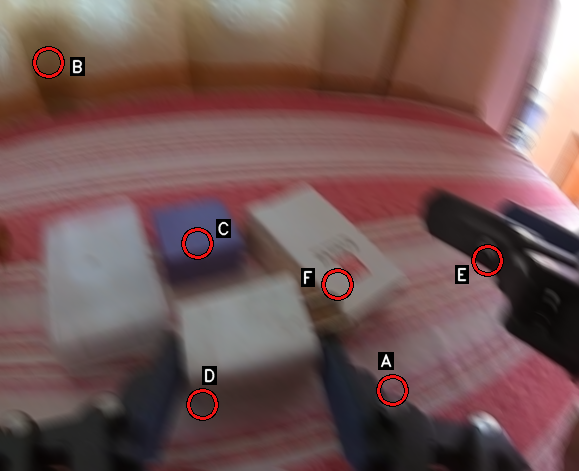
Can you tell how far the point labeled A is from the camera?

12.8 centimeters

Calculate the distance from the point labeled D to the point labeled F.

7.3 centimeters

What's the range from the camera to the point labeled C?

14.5 centimeters

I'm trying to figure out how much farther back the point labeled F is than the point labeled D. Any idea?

2.4 centimeters

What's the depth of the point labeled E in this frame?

9.4 centimeters

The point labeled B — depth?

22.7 centimeters

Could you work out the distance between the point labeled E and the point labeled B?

38.4 centimeters

